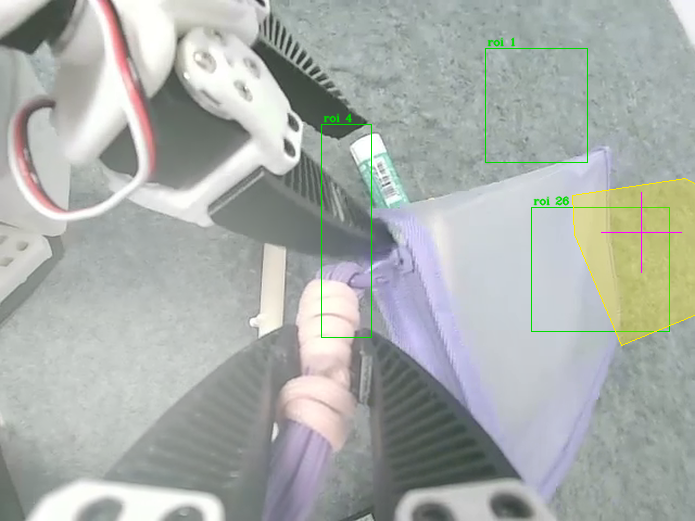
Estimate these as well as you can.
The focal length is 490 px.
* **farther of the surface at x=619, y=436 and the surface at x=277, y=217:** The surface at x=619, y=436
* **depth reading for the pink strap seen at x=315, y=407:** 4.5 in
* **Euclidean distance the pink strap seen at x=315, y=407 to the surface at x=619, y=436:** 11.0 in
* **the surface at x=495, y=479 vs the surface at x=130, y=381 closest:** The surface at x=495, y=479
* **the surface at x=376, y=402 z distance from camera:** 4.1 in
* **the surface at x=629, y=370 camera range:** 12.9 in
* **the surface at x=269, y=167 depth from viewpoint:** 4.7 in
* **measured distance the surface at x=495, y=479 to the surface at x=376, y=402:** 1.2 in
